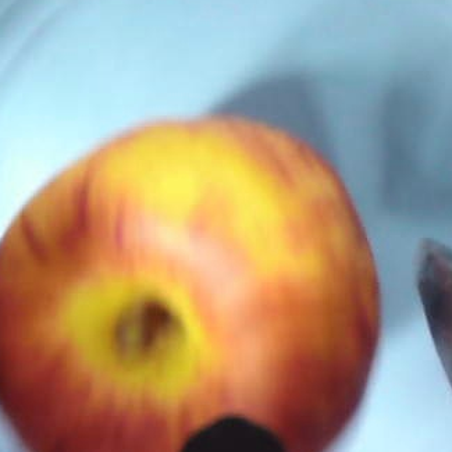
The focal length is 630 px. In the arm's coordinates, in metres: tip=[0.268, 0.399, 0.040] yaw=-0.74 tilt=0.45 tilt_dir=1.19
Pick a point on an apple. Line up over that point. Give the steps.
Apple: pixel (180, 312)
Going straight down, the gripper lands at: (221, 256)
Gap right in the picture ≈ 0.001 m
Gap up in the picture ≈ -0.001 m
Picture right, in the arm's axes = (cos(yaw), sin(yaw)) = (cos(-0.74), sin(-0.74)) = (0.738, -0.674)
Picture up, in the arm's axes = (-sin(yaw), cos(yaw)) = (0.674, 0.738)
Move = gap right × picture right + gap up × picture up = 0.001 × (0.738, -0.674) + (-0.001) × (0.674, 0.738) = (0.000, -0.001) m
Goal = tip + move = (0.268, 0.399) + (0.000, -0.001) = (0.268, 0.398) m
Distance to move = √(0.000² + (-0.001)²) = 0.001 m
Already lined up (within 0.02 m)? 0.001 < 0.02, so yes
